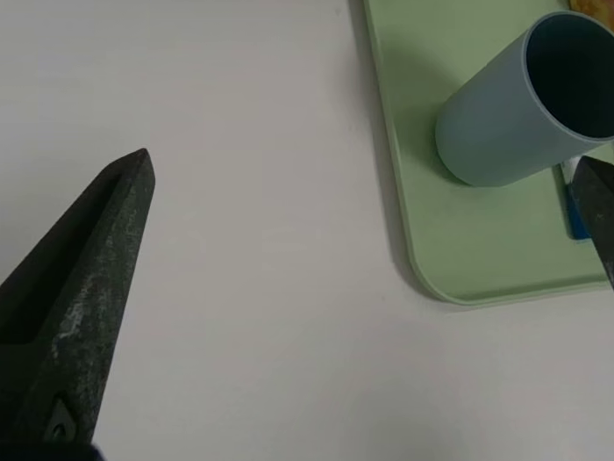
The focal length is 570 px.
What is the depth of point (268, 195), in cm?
32.7
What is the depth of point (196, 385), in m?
0.288
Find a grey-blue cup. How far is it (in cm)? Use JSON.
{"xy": [531, 116], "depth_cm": 27.5}
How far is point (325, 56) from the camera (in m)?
0.364
